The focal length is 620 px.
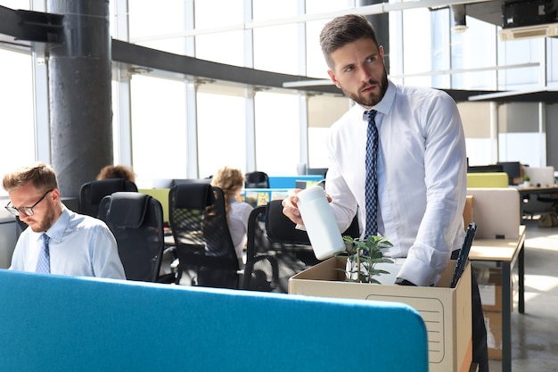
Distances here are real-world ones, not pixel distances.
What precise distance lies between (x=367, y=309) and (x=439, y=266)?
0.60 meters

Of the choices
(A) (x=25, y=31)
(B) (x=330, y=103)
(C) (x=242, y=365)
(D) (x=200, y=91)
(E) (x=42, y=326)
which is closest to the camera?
(C) (x=242, y=365)

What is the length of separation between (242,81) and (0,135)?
4.67m

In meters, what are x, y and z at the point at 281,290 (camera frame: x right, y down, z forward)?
(0.01, 0.52, 3.09)

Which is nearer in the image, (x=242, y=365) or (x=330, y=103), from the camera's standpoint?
(x=242, y=365)

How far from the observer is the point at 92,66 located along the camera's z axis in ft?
21.0

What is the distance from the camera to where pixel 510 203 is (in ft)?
14.3

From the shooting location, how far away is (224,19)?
11.1 m

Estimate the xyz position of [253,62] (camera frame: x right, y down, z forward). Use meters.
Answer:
(-0.48, -2.34, 11.80)

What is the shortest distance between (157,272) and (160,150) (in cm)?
664

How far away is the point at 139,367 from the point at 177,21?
9704mm

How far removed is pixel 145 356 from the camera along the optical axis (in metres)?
1.08

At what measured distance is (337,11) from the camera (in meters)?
6.10

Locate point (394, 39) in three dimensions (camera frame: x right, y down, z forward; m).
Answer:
(2.61, -3.31, 14.06)

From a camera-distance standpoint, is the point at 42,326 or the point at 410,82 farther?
the point at 410,82

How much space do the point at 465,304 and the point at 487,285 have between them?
2878 mm

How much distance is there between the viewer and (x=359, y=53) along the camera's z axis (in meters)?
1.54

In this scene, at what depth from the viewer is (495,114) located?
14812 millimetres

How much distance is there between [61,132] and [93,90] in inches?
21.6

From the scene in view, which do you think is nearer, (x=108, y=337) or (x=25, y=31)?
(x=108, y=337)

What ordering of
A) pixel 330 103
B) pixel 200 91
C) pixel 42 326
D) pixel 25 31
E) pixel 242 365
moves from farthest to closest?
1. pixel 330 103
2. pixel 200 91
3. pixel 25 31
4. pixel 42 326
5. pixel 242 365

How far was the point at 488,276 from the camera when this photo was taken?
3854mm

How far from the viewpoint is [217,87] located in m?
11.1
